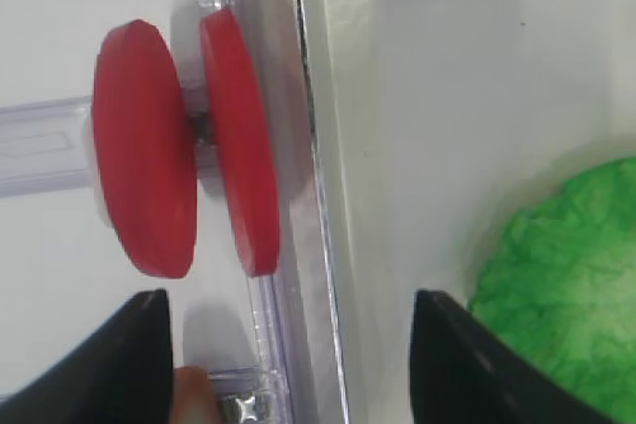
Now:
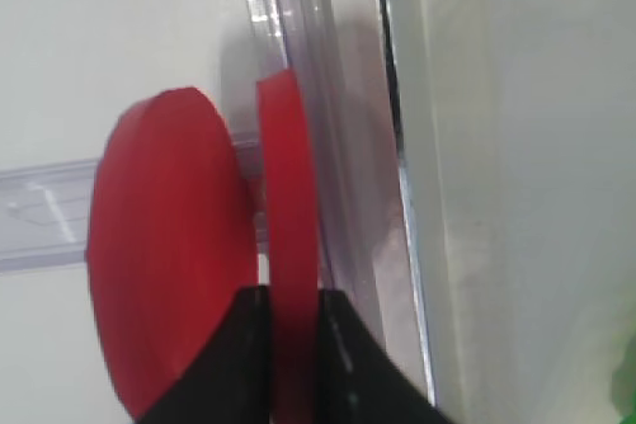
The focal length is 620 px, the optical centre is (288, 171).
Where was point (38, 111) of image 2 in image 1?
[17, 58]
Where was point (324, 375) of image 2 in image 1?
on the gripper
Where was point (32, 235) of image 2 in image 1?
[2, 167]
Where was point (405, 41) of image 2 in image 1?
[311, 9]
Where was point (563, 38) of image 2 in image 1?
[420, 11]
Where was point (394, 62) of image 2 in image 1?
[303, 25]
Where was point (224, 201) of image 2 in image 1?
[175, 119]
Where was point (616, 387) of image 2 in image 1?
[468, 284]
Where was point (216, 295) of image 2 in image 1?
[171, 179]
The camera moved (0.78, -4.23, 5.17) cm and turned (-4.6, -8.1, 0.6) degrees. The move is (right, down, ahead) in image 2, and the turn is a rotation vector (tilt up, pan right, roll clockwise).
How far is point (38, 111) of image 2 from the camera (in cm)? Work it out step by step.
Match in image 1: (17, 58)
Lens distortion: small
Without the rotation = (17, 58) rotated by (4.6, 8.1, -0.6) degrees = (111, 15)
Disparity in y = 15 - 111 = -96 px
Pixels from centre = 15 - 171 = -156 px
Depth = (focal length * move down - pixels from centre * move ahead) / disparity = (620 * (-4.23) - (-156) * 5.17) / (-96) = (-2622.6 - (-806.52)) / (-96) = -1816.08 / (-96) = 18.9 cm
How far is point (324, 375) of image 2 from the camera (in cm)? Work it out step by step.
Match in image 1: it moves with the camera, so can't triangulate
Depth: about 9.6 cm
